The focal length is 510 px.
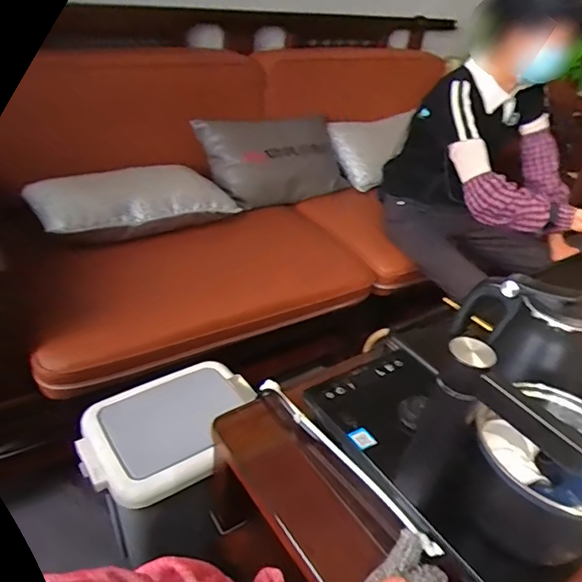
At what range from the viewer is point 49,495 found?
1.10 m

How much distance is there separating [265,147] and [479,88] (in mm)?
594

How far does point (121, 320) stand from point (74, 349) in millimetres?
99

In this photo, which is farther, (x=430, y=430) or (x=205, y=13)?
(x=205, y=13)

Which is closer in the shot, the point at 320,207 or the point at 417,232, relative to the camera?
the point at 417,232

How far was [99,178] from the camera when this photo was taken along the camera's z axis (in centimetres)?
118.5

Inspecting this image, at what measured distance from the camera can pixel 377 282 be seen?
137.7cm

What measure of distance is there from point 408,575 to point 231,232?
963 millimetres

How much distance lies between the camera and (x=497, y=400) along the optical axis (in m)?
0.49

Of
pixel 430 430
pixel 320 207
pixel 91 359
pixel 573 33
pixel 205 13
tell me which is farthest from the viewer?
pixel 320 207

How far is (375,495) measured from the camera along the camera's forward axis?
0.67 meters

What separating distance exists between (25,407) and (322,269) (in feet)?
2.50

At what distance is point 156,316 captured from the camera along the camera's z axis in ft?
3.33

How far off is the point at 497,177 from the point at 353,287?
0.44 meters

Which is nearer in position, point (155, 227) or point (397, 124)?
point (155, 227)

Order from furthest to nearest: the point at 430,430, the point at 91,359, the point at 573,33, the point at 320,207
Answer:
1. the point at 320,207
2. the point at 573,33
3. the point at 91,359
4. the point at 430,430

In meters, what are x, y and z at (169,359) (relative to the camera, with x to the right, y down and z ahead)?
(-0.252, 0.141, 1.044)

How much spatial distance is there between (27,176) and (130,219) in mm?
567

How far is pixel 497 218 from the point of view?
1.20 meters

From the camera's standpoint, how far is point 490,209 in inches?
46.91

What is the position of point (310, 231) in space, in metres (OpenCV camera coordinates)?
(0.057, -0.174, 1.474)

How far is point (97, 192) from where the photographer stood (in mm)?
1135

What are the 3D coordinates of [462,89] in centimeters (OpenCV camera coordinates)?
(41.3, -48.7, 121.8)
